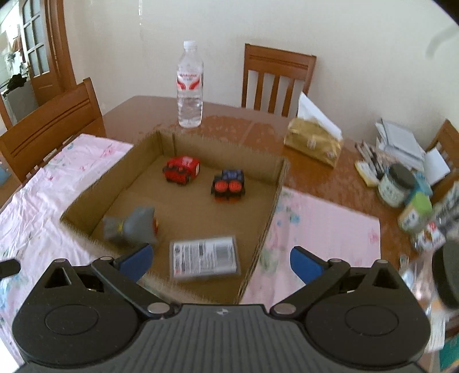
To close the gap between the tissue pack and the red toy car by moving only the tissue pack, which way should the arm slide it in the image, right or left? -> left
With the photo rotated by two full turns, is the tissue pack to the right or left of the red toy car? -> right
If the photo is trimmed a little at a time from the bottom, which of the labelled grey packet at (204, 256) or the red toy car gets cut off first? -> the labelled grey packet
